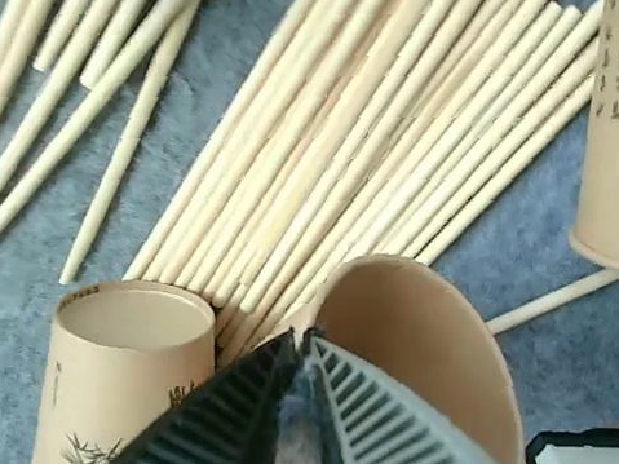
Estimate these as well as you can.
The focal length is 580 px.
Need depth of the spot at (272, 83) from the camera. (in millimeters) 197 mm.
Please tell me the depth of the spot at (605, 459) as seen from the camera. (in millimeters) 229 mm.
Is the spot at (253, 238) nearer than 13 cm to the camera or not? No.
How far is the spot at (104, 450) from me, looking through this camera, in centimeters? 18.5 cm.
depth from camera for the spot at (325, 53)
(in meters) 0.193 m.
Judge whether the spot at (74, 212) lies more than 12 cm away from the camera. Yes.
